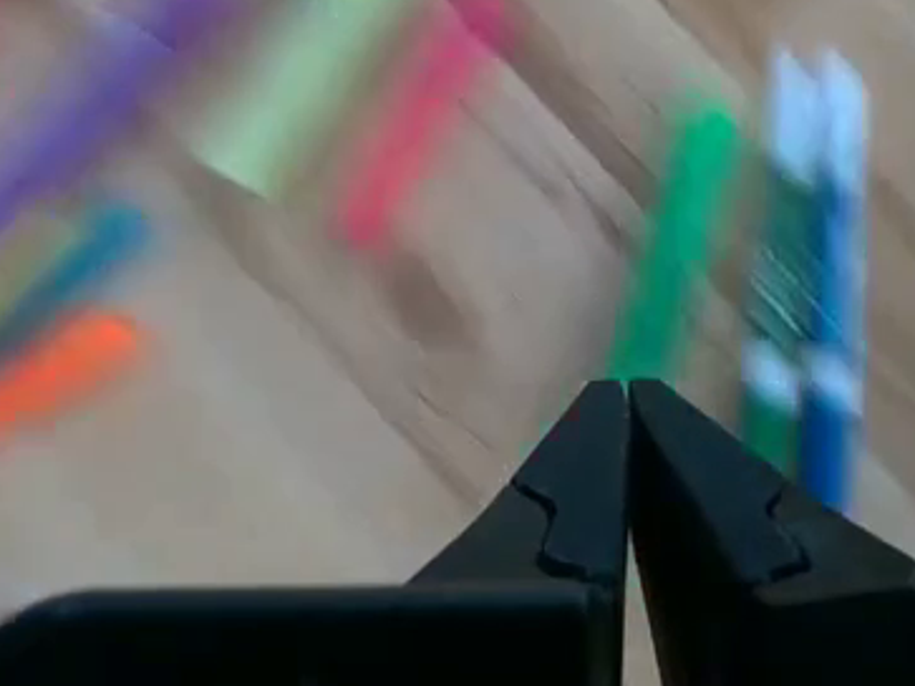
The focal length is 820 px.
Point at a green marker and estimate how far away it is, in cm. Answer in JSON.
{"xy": [671, 268], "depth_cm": 21.4}
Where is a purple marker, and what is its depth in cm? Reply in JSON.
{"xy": [81, 117], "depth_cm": 24.8}
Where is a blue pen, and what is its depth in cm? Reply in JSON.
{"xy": [833, 359], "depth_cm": 21.2}
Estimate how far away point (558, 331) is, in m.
0.230
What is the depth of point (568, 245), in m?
0.231
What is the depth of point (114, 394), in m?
0.243
